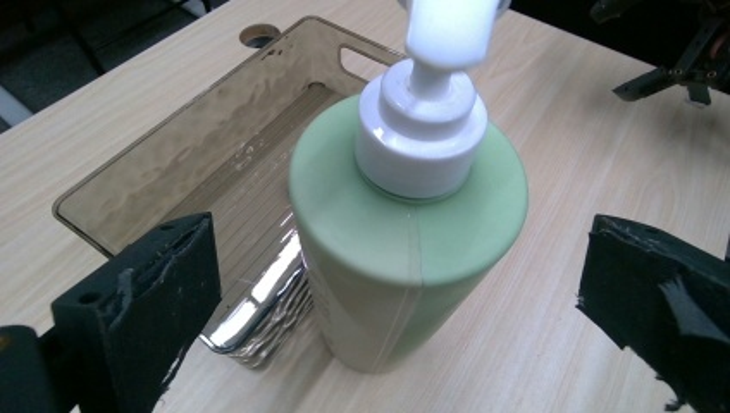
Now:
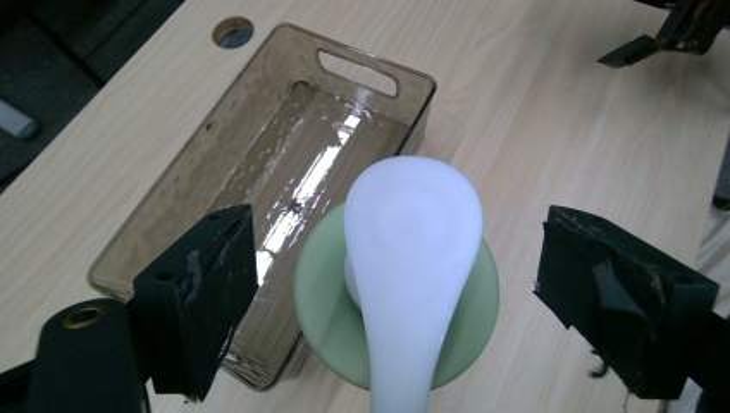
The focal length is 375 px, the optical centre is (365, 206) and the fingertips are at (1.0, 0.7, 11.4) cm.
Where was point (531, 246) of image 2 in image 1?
[538, 264]
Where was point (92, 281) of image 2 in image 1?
[56, 212]
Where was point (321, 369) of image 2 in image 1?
[292, 364]
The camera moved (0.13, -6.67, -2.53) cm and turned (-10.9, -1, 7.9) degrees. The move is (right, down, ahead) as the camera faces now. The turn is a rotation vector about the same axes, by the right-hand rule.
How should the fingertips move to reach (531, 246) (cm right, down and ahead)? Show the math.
In image 1: (538, 264)
Lens distortion: small
Corrected for the turn = (538, 264) rotated by (10.9, 1, -7.9) degrees = (547, 168)
Shift in y = 168 - 246 = -78 px
Pixels from centre = 168 - 206 = -38 px
Depth = (focal length * move down - pixels from centre * move ahead) / shift = (375 * (-6.67) - (-38) * (-2.53)) / (-78) = (-2501.25 - 96.14) / (-78) = -2597.39 / (-78) = 33.3 cm
Right of the camera = (x - centre x) * depth / focal length = (531 - 365) * 33.3 / 375 = 14.7 cm
Down from the camera = (y - centre y) * depth / focal length = (246 - 206) * 33.3 / 375 = 3.6 cm
From the fingertips = (right, down, depth) - fingertips = (14.7, 3.6, 33.3) - (1.0, 0.7, 11.4) = (13.7, 2.9, 21.9) cm
Between the fingers? no
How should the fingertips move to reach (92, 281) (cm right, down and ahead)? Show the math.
In image 1: (56, 212)
Lens distortion: small
Corrected for the turn = (56, 212) rotated by (10.9, 1, -7.9) degrees = (64, 183)
Shift in y = 183 - 281 = -98 px
Pixels from centre = 183 - 206 = -23 px
Depth = (focal length * move down - pixels from centre * move ahead) / shift = (375 * (-6.67) - (-23) * (-2.53)) / (-98) = (-2501.25 - 58.19) / (-98) = -2559.44 / (-98) = 26.1 cm
Right of the camera ≈ -19.2 cm
Down from the camera ≈ 5.3 cm
From the fingertips = (right, down, depth) - fingertips = (-19.2, 5.3, 26.1) - (1.0, 0.7, 11.4) = (-20.2, 4.6, 14.7) cm
Between the fingers? no
